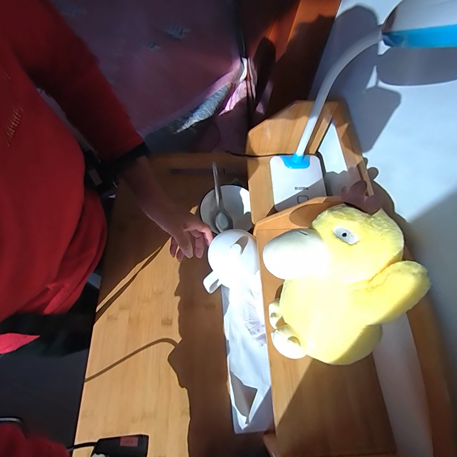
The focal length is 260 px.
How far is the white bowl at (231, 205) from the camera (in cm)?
57.7
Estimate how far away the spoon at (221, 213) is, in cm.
56.5
